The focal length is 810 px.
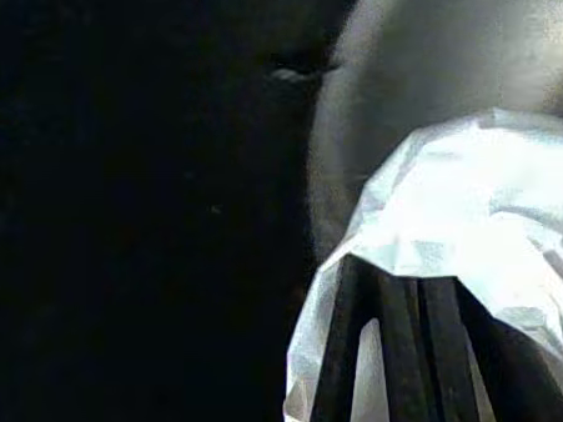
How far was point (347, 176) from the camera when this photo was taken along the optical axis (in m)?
0.23

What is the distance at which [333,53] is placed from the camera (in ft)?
0.72

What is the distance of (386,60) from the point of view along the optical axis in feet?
0.72

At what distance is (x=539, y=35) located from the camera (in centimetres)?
20.2

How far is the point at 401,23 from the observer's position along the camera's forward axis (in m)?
0.21
